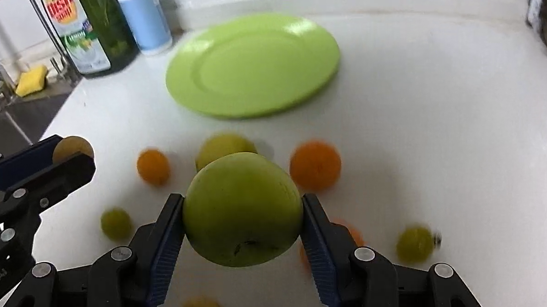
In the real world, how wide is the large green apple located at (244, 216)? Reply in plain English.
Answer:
The estimated width of the large green apple located at (244, 216) is 47 mm.
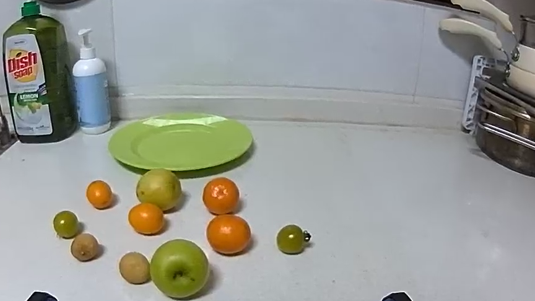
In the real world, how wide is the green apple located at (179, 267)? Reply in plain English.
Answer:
The estimated width of the green apple located at (179, 267) is 49 mm.
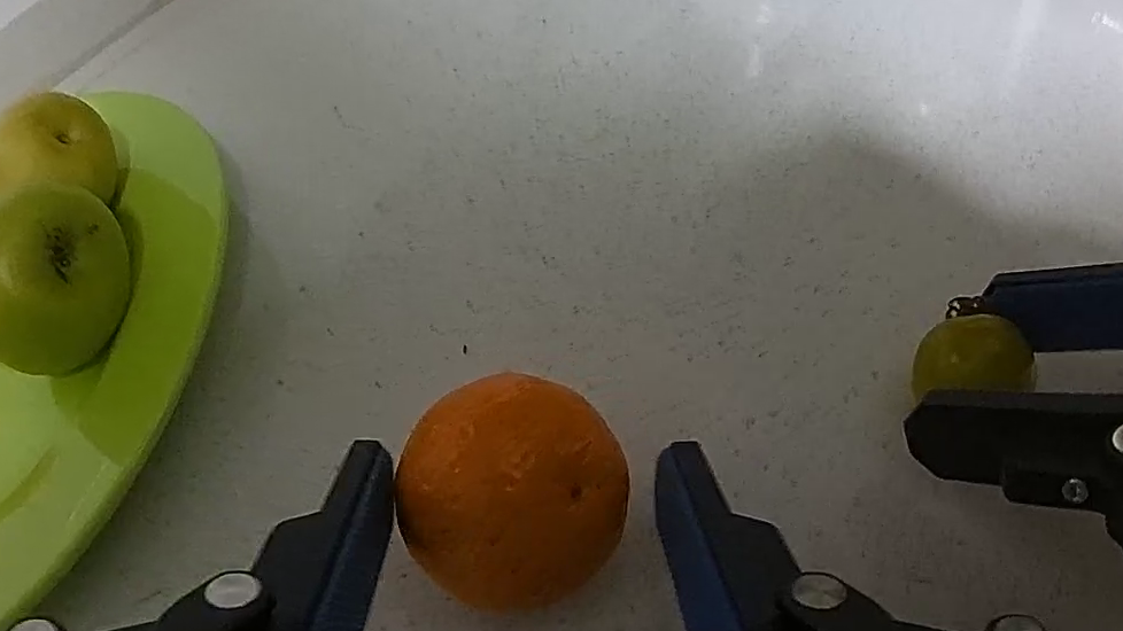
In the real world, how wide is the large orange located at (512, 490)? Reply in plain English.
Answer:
The estimated width of the large orange located at (512, 490) is 39 mm.
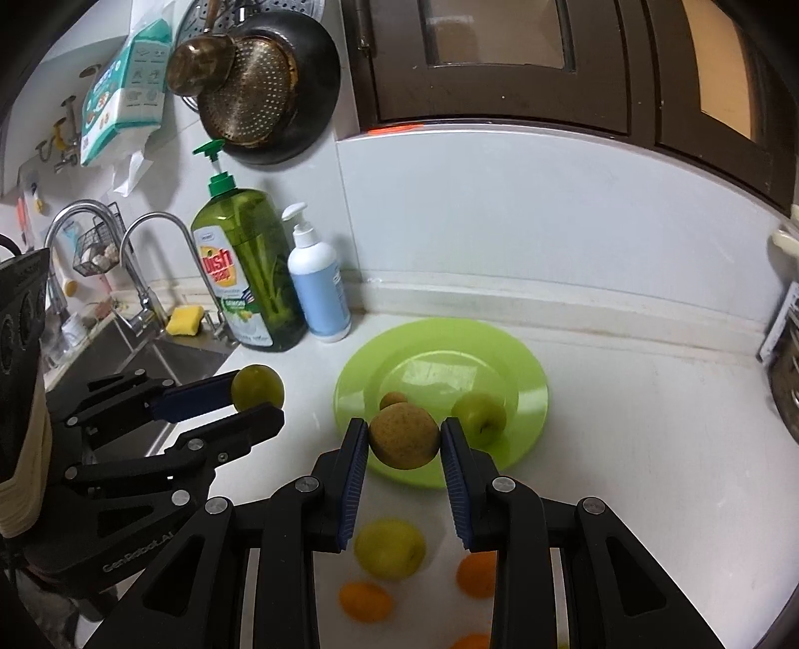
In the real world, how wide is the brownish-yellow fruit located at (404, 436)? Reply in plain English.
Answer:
The estimated width of the brownish-yellow fruit located at (404, 436) is 29 mm.
